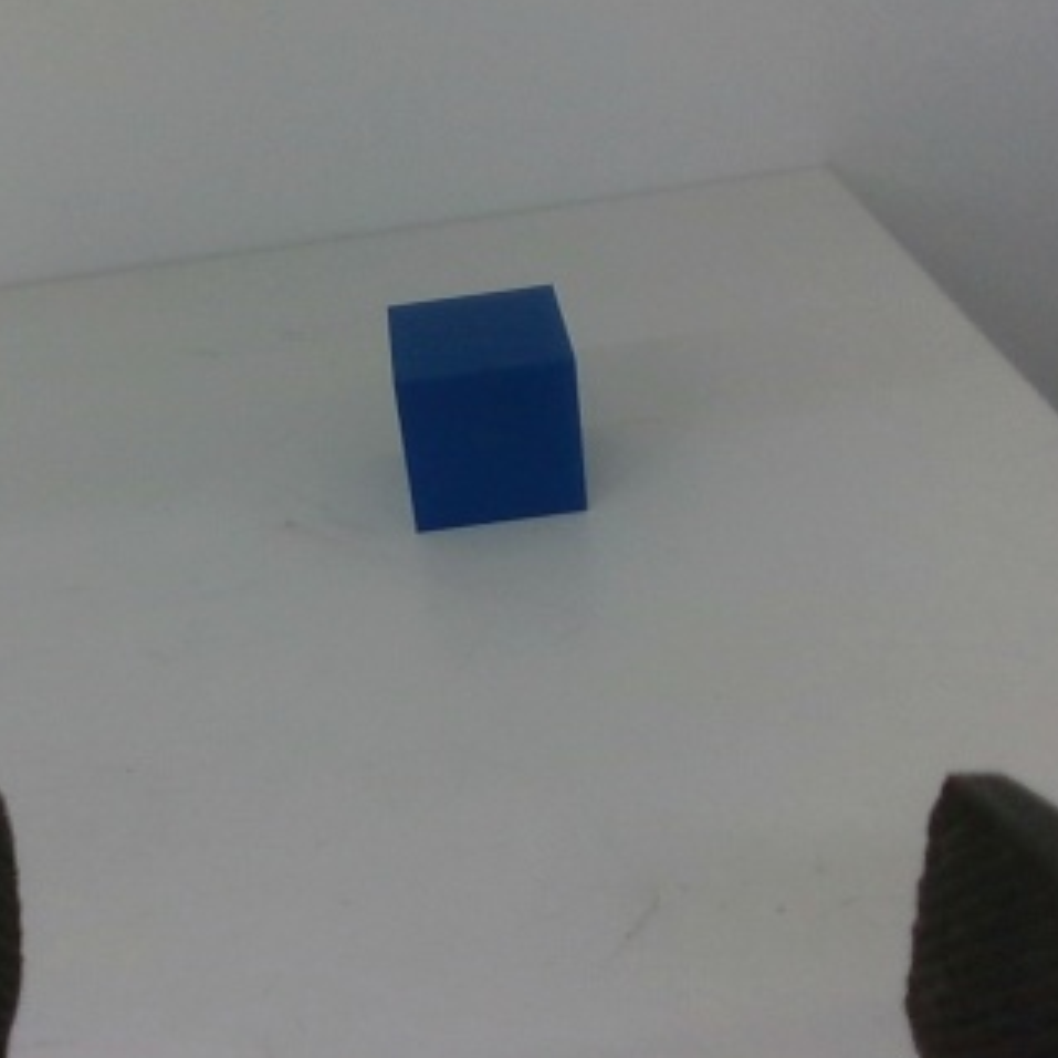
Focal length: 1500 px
Not the length, the width: how wide is the blue cube? Reply in plain English.
Answer: The blue cube is roughly 5 cm across.
Tell me the distance from the camera to the blue cube. Reply in plain English.
Answer: The camera sees the blue cube at a depth of 42 cm.
